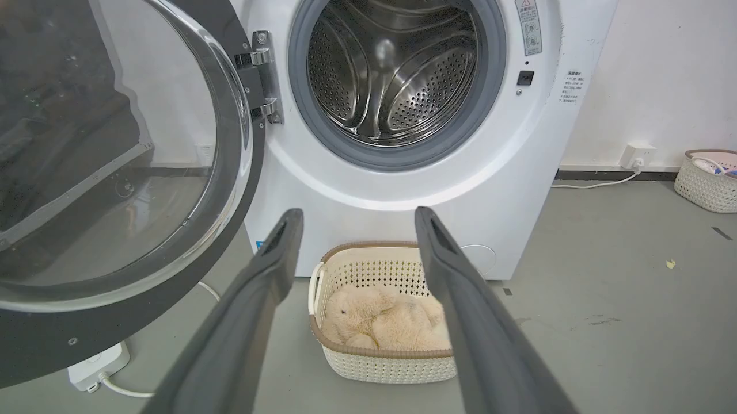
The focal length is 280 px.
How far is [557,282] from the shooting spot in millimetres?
703

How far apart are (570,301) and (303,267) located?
0.64 meters

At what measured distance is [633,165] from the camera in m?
1.03

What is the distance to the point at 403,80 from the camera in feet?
2.58

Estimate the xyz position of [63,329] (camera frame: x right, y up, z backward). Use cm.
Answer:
(-29.7, -12.7, -26.1)

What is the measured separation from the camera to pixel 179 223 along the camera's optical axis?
1.169 feet

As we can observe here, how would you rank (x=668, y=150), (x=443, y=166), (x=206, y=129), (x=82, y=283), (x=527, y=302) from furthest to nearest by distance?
(x=668, y=150) → (x=527, y=302) → (x=443, y=166) → (x=206, y=129) → (x=82, y=283)

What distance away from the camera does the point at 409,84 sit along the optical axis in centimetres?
78.8

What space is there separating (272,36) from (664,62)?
1240 millimetres

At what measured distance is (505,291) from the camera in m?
0.68

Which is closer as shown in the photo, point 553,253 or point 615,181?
point 553,253

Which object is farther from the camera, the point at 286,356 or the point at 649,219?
the point at 649,219

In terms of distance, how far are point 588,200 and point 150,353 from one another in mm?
1366

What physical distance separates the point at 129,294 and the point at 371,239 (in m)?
0.43

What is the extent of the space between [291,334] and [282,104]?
463 millimetres

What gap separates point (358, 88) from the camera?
2.636 ft

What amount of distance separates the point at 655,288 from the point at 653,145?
0.67 metres

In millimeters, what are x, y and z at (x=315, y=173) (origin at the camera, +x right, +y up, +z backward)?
(-97, 52, -545)

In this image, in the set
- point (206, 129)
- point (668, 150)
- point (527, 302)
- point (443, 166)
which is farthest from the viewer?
point (668, 150)

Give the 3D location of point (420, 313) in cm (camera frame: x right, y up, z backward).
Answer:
(10.0, -20.7, -51.6)

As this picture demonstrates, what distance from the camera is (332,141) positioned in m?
0.51

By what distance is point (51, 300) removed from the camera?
0.20 meters

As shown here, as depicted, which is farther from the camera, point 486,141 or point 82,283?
point 486,141
